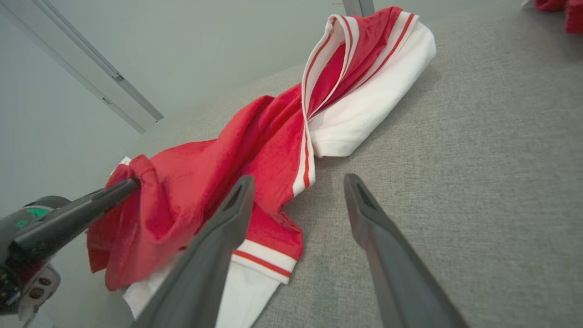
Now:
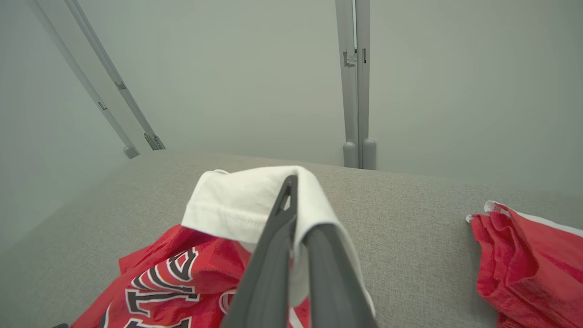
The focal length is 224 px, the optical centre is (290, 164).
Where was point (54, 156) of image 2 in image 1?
[80, 158]
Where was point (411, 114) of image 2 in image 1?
out of view
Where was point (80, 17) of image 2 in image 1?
[57, 18]
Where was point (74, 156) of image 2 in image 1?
[98, 155]
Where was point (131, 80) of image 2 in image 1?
[125, 68]
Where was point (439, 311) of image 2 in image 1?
[528, 73]
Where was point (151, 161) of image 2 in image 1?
[164, 121]
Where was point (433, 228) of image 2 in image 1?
[486, 26]
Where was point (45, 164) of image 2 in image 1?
[74, 167]
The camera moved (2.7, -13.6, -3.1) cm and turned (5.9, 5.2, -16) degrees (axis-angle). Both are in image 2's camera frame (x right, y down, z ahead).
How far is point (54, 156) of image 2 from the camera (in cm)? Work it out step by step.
Match in image 1: (80, 158)
Lens distortion: too large to triangulate
Depth by eye: about 76.9 cm
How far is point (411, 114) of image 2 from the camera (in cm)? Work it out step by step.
Match in image 1: out of view, so can't triangulate
Depth by eye: about 57.2 cm
